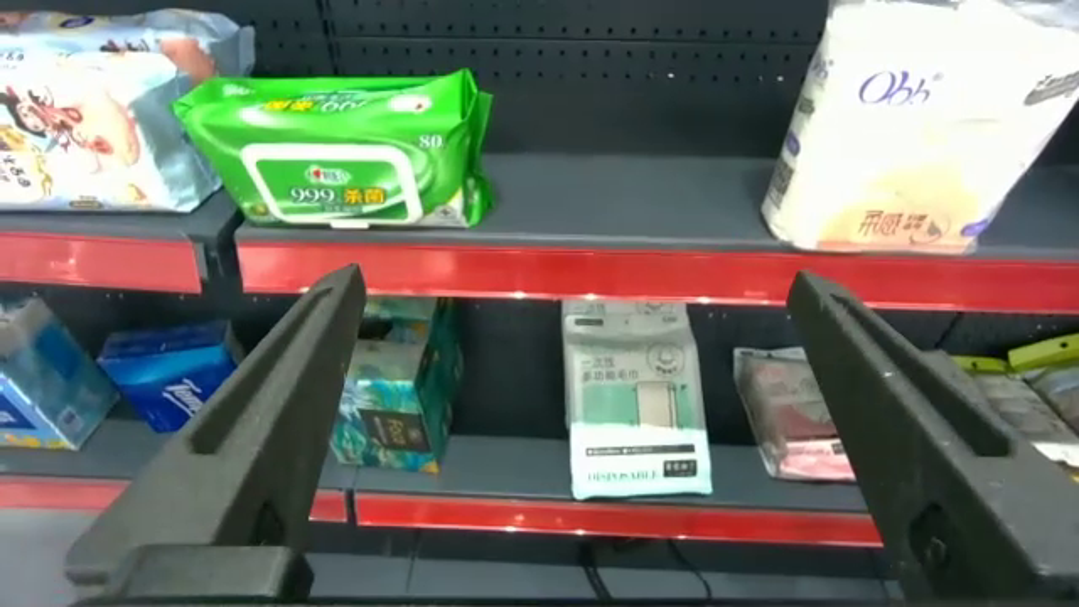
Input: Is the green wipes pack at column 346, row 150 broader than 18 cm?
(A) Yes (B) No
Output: B
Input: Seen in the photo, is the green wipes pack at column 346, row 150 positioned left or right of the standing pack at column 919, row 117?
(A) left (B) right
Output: A
